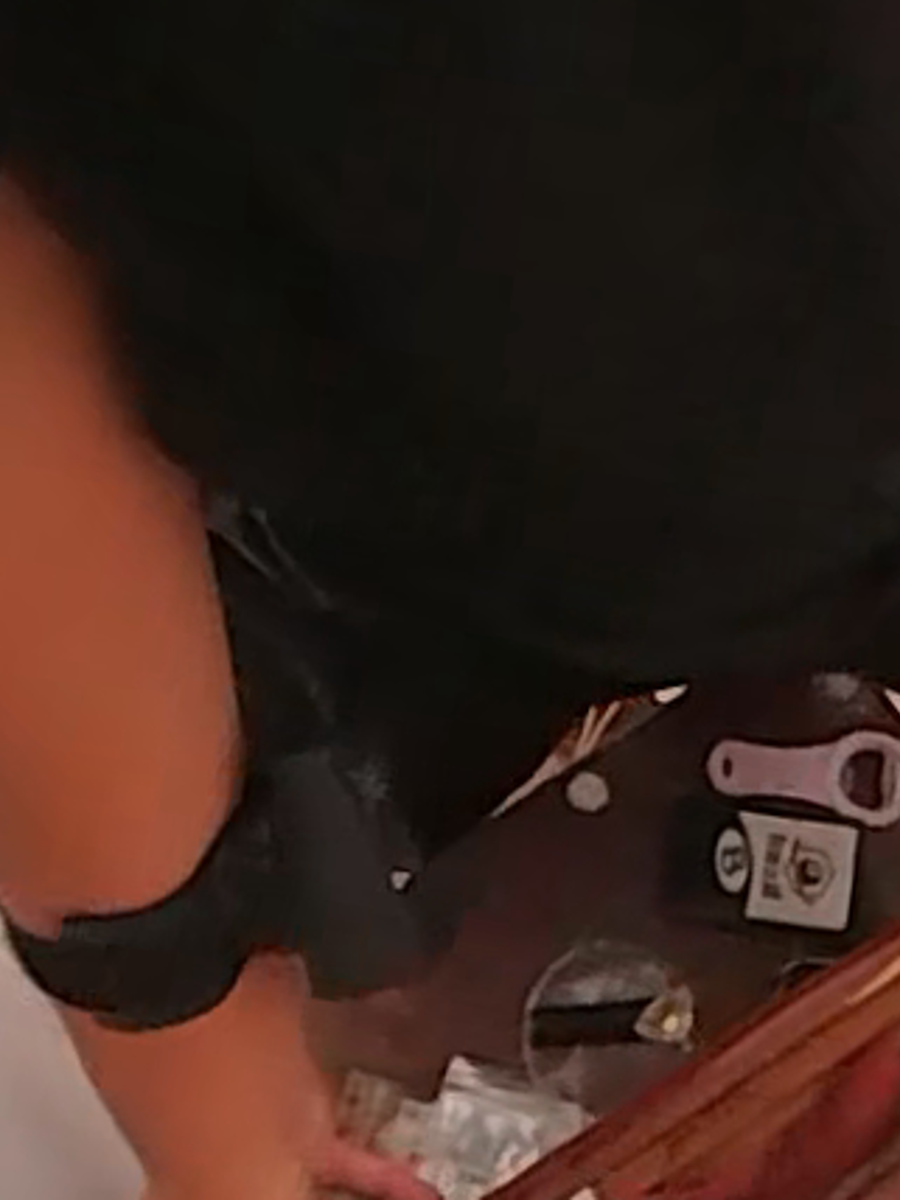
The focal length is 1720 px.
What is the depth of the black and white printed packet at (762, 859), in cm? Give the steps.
Opposite edges: (664, 863), (859, 884)
Actual span ≈ 9.3 cm
Span in the image = √((859 − 664)² + (884 − 863)²) = 196 px
Depth = focal length × actual span ÷ span in the image = 1720 × 9.3 ÷ 196 = 81.6 cm
